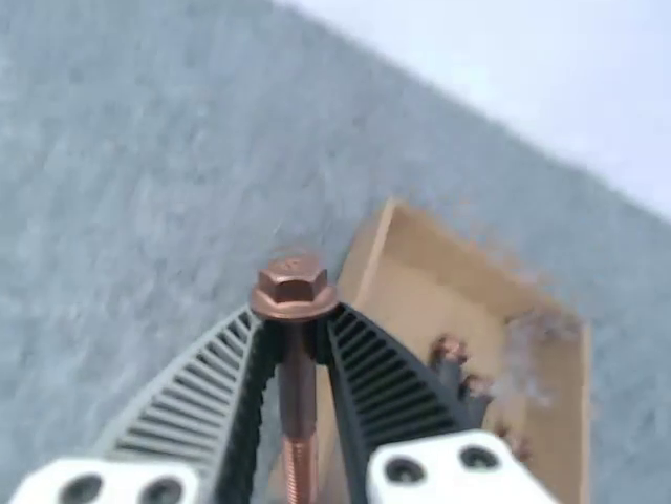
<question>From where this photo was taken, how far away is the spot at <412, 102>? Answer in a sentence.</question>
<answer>Measured from the camera, the spot at <412, 102> is 365 mm away.</answer>
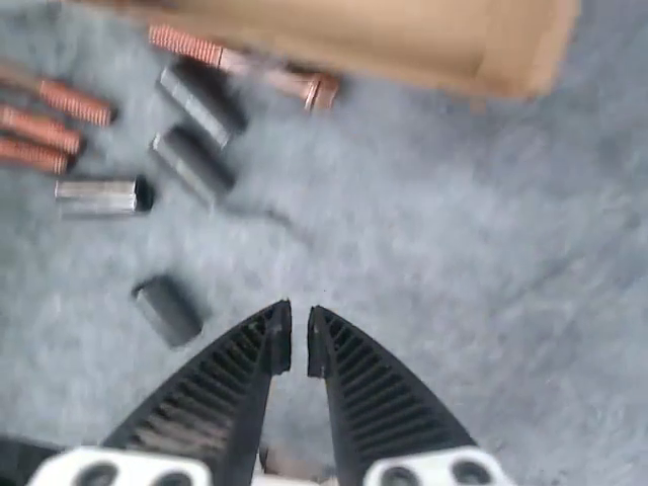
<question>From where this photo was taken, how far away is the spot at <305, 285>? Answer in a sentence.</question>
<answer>Measured from the camera, the spot at <305, 285> is 217 mm away.</answer>
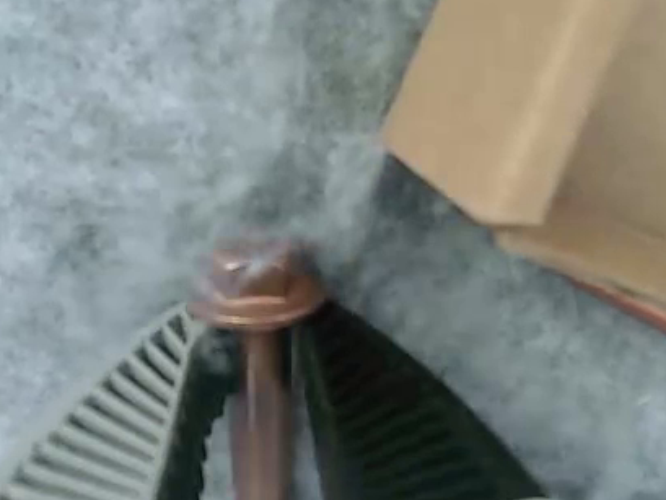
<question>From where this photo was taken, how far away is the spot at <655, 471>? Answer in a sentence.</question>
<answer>Measured from the camera, the spot at <655, 471> is 138 mm away.</answer>
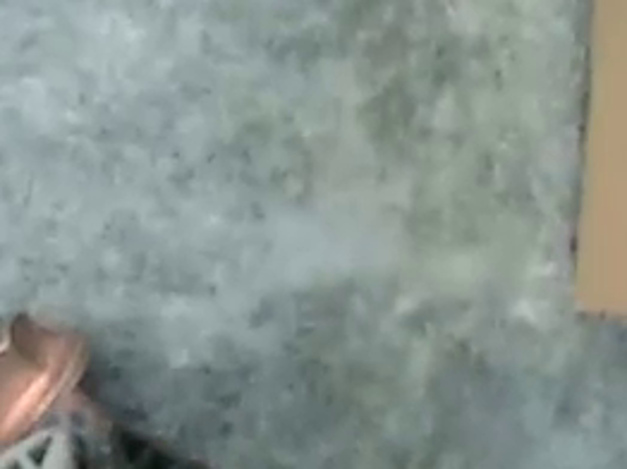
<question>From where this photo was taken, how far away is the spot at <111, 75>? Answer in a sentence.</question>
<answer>Measured from the camera, the spot at <111, 75> is 138 mm away.</answer>
